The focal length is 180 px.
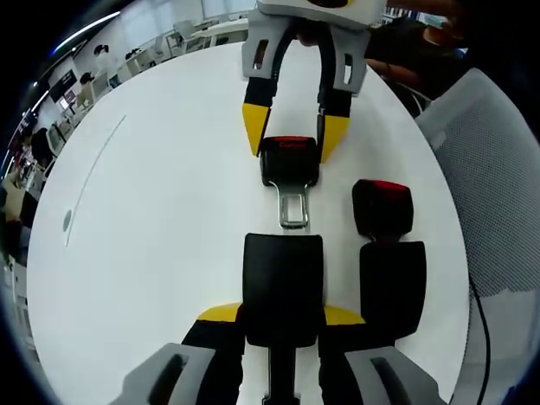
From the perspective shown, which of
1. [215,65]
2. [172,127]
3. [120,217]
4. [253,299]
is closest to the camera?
[253,299]

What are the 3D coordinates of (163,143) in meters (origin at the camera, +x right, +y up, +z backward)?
(-0.141, 0.081, -0.205)

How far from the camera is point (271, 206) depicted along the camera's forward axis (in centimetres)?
15.9

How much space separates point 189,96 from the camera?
255mm

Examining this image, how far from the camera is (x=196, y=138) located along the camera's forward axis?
7.93 inches

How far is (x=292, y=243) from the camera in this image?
0.352 ft

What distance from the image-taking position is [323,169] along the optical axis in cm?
17.4

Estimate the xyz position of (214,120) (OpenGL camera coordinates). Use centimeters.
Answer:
(-7.3, 10.7, -21.5)

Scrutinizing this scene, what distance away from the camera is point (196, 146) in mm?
195

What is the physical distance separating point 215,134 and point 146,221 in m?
0.125

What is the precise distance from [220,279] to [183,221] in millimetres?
64

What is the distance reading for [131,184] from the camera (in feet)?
0.588

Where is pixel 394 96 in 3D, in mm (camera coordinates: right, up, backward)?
(238, 215, -255)

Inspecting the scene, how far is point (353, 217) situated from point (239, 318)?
12.4 centimetres

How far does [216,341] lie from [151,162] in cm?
21.2

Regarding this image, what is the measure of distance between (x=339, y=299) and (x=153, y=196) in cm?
20.4

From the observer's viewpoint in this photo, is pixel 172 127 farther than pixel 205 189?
Yes

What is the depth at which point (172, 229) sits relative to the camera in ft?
0.501

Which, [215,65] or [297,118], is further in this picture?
[215,65]

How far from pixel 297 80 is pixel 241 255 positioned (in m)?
0.283

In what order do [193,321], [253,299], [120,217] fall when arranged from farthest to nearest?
[120,217]
[193,321]
[253,299]

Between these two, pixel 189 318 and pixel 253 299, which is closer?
pixel 253 299

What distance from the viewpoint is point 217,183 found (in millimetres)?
171
